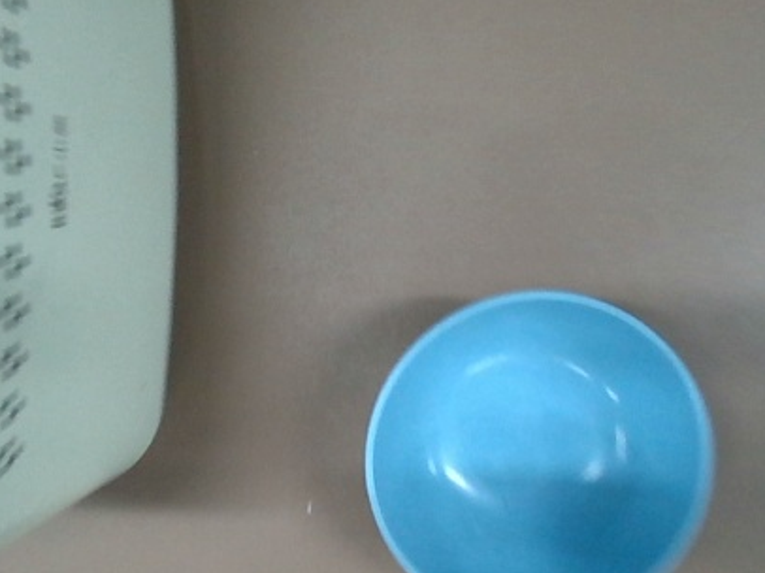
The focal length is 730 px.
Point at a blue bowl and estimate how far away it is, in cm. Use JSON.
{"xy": [539, 445], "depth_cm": 32.7}
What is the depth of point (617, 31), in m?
0.312
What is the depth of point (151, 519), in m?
0.348
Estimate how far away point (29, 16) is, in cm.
18.5
